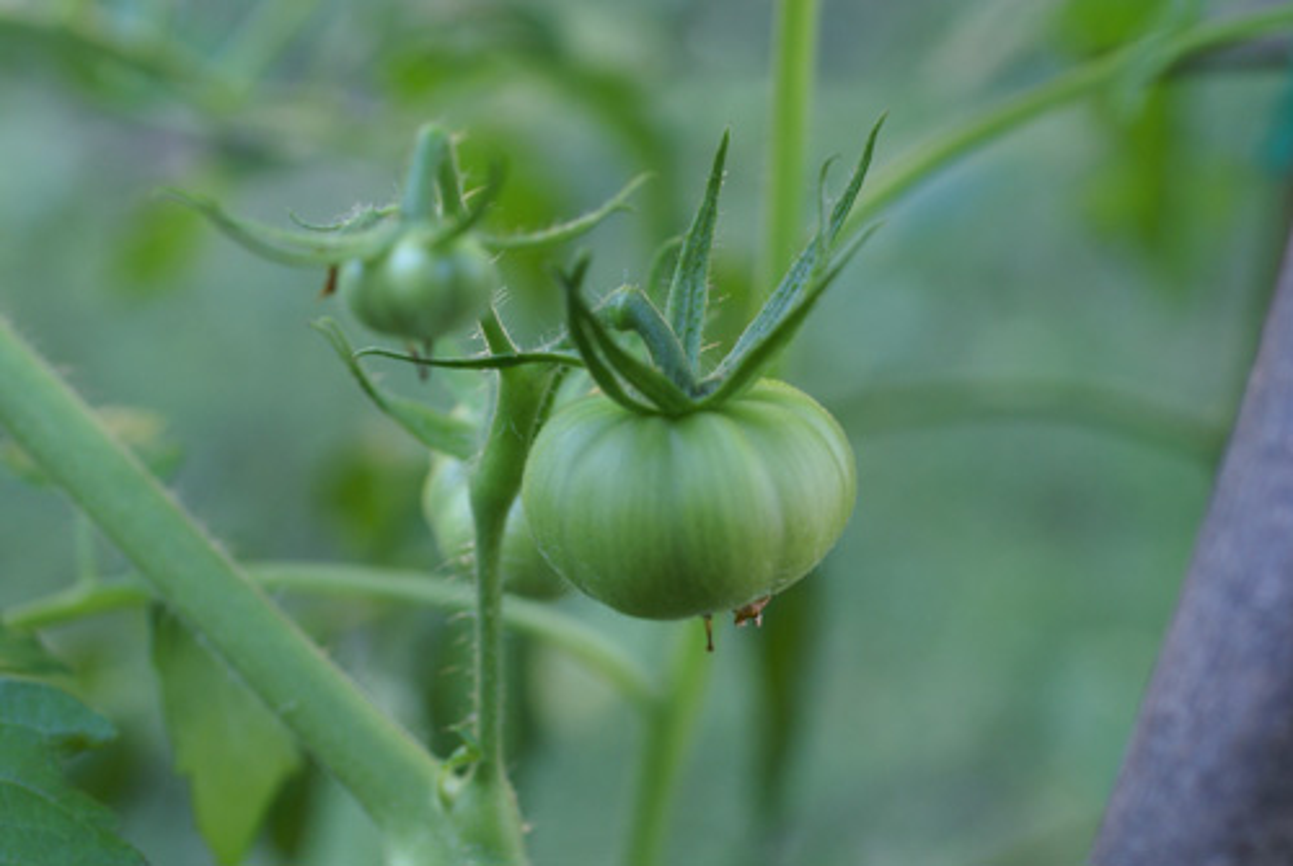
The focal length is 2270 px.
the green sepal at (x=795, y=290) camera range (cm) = 27
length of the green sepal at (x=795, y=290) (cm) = 4
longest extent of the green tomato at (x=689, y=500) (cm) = 4
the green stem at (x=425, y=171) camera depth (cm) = 26
